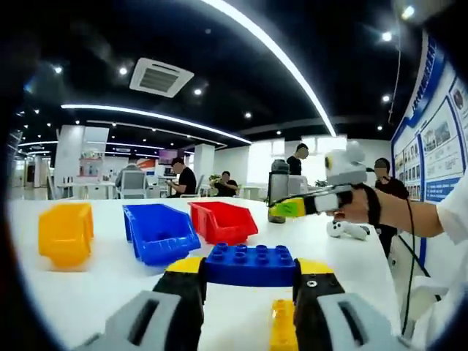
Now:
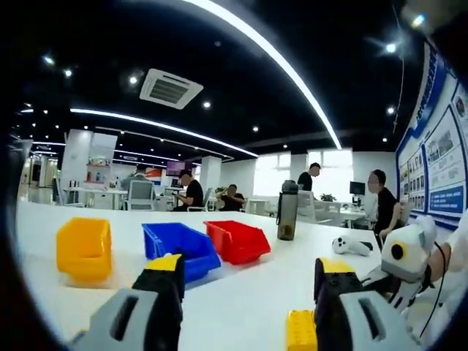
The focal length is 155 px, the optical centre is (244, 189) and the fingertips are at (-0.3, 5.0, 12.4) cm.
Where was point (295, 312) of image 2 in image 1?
[282, 302]
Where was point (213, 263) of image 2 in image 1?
[193, 244]
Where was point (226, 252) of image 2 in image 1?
[209, 233]
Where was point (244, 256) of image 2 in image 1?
[229, 237]
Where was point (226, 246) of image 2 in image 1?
[209, 227]
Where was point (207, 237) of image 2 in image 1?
[188, 216]
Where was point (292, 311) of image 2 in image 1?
[278, 302]
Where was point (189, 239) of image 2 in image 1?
[171, 220]
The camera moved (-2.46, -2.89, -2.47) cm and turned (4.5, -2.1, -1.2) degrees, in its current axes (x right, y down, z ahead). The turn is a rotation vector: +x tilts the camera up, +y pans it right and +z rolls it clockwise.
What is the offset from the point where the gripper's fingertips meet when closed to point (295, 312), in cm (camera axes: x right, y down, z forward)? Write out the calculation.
In image 1: (282, 302)
Lens distortion: too large to triangulate
Depth: about 14.5 cm
Right of the camera: about 6.7 cm
Down from the camera: about 16.0 cm
From the fingertips = (right, down, depth) - fingertips = (6.7, 16.0, 14.5) - (-0.3, 5.0, 12.4) = (7.0, 11.0, 2.1) cm
If I closed now, would that point be between the fingertips? no
